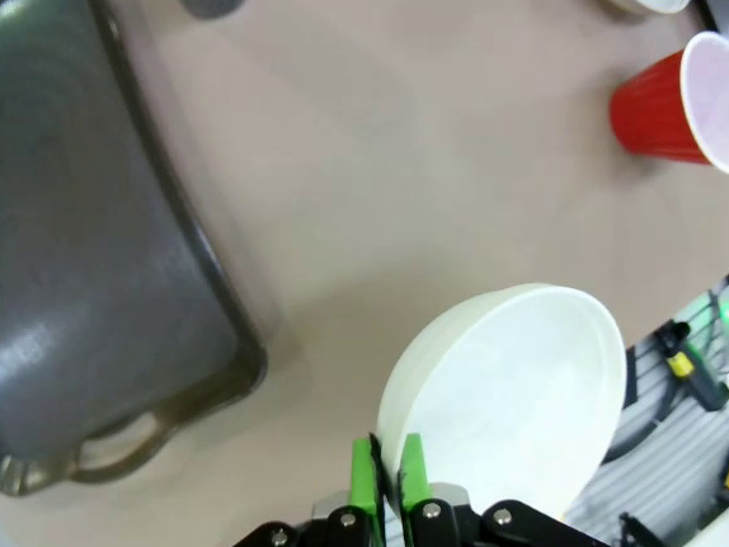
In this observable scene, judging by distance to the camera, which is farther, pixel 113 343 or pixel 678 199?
pixel 678 199

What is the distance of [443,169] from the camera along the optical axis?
0.31 metres

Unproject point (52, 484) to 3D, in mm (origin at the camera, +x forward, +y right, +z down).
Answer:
(275, -245, 163)

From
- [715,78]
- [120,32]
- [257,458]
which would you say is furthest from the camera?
[257,458]

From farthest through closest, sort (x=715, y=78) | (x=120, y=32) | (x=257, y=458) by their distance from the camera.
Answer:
(x=257, y=458), (x=120, y=32), (x=715, y=78)

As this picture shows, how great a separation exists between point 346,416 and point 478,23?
30.6 cm

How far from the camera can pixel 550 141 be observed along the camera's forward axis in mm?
319

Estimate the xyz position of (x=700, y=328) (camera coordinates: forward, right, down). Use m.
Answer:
(0.542, 0.488, 0.077)

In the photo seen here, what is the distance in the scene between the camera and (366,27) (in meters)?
0.29

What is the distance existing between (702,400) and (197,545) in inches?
25.72

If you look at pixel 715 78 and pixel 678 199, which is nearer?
pixel 715 78

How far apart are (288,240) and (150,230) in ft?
0.31

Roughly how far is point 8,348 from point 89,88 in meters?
0.20

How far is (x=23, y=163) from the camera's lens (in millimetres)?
262

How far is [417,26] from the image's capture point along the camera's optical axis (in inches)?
11.52

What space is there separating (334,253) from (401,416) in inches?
7.59

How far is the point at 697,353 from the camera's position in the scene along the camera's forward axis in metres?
0.50

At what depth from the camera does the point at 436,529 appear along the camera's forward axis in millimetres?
87

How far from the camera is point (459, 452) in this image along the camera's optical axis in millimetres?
158

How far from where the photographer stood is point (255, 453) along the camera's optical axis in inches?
12.60

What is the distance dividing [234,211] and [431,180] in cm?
13.4

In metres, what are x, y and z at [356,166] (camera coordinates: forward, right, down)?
(0.302, -0.006, -0.071)
